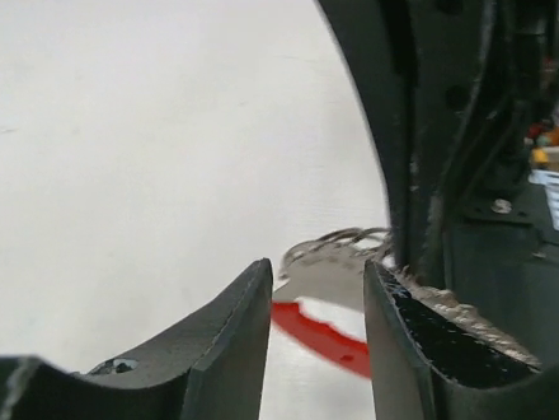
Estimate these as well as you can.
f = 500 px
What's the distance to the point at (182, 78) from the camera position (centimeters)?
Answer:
57
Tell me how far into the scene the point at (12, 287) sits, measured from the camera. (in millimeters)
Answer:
428
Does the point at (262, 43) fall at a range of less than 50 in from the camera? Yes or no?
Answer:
yes
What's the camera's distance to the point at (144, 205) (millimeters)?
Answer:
470
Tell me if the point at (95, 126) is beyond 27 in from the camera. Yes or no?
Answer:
no
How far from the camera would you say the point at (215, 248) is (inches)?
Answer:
17
